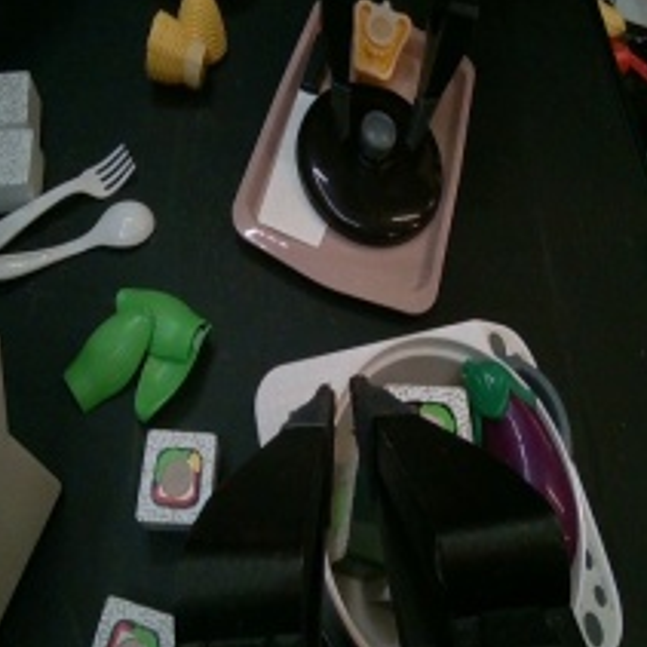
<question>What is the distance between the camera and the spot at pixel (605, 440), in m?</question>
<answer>About 0.316 m from the camera.</answer>
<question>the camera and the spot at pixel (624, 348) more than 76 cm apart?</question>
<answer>No.</answer>
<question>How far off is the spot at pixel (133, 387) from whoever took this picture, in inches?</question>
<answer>Its depth is about 11.4 in.</answer>
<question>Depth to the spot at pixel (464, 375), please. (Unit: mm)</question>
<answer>Estimated at 249 mm.</answer>
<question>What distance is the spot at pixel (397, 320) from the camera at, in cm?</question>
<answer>Looks like 32.7 cm.</answer>
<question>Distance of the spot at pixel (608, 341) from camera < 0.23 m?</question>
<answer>No.</answer>
